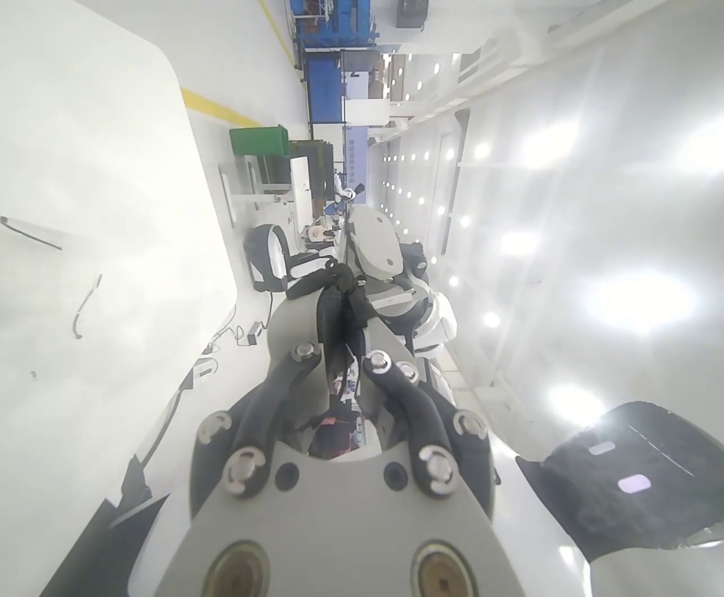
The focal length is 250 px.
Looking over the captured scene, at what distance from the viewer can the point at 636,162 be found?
305.7 cm

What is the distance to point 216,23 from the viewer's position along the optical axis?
6.878ft

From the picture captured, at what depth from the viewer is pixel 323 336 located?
10.0cm

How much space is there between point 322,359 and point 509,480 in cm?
45.4

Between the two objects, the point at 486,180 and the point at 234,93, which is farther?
the point at 486,180

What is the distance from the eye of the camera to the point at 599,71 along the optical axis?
3347 millimetres

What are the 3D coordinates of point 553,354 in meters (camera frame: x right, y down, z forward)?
(3.313, 0.937, 4.074)

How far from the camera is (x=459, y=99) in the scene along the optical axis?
539.5 centimetres

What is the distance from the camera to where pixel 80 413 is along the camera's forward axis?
1.078 ft

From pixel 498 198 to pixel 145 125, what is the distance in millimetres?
5758

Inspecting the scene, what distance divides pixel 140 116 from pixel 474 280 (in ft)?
19.930

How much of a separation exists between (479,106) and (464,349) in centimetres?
529.6

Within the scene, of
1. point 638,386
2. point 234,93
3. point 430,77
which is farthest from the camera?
point 430,77

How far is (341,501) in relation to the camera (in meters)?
0.056

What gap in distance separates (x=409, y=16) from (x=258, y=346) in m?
5.535

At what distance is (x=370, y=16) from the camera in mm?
4193

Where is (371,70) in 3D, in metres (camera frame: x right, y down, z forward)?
(0.477, -4.660, 5.210)

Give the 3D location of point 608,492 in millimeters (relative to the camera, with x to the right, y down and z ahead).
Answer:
(389, 292, 376)

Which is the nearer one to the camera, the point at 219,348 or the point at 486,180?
the point at 219,348

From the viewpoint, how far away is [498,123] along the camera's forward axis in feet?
15.967

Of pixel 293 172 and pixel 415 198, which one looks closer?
pixel 293 172

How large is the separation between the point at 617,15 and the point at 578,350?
13.904 ft

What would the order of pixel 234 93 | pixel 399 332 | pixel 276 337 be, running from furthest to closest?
pixel 234 93, pixel 399 332, pixel 276 337
